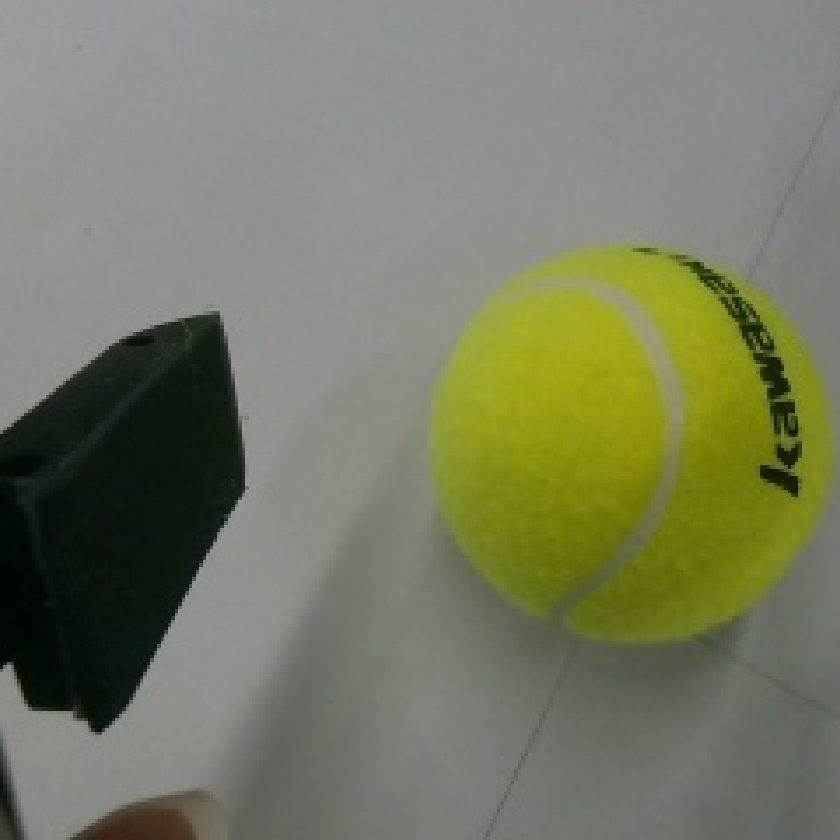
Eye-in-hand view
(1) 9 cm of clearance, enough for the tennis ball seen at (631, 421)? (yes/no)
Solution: yes
